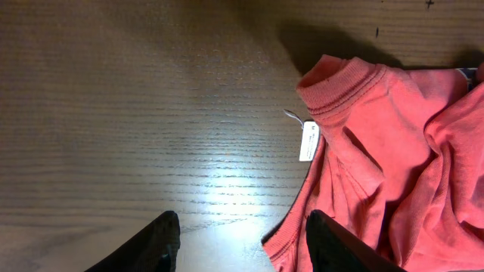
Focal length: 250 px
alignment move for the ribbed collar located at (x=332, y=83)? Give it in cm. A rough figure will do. 5 centimeters right, 4 centimeters up
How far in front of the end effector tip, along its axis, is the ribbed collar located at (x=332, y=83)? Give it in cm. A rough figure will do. 6 centimeters
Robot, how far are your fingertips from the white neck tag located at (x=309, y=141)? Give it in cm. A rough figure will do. 11 centimeters
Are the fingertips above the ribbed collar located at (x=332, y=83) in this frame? no
